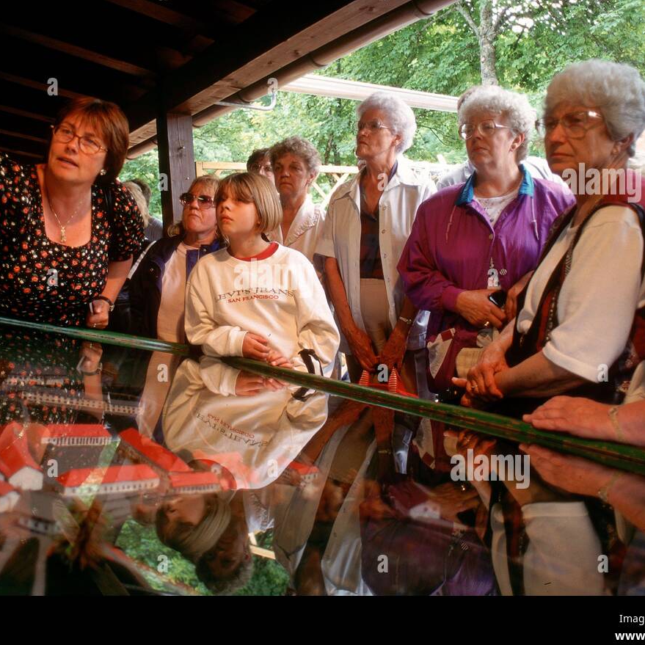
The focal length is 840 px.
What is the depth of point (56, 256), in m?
1.933
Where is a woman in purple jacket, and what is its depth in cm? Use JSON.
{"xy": [480, 231], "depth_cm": 199.7}
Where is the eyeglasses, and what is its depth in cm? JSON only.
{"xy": [570, 123], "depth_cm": 154.6}
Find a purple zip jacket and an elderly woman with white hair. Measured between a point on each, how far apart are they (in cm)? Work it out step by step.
Purple zip jacket: pixel (475, 247), depth ≈ 199.0 cm
Elderly woman with white hair: pixel (587, 252), depth ≈ 142.1 cm
Gap in the image plane ≈ 7.4 cm
Depth gap = 199.0 - 142.1 = 56.9 cm
Distance = sqrt(gap in the image plane^2 + depth gap^2) = sqrt(7.4^2 + 56.9^2) = 57.4 cm
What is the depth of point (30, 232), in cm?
189.0
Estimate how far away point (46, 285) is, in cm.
195.6
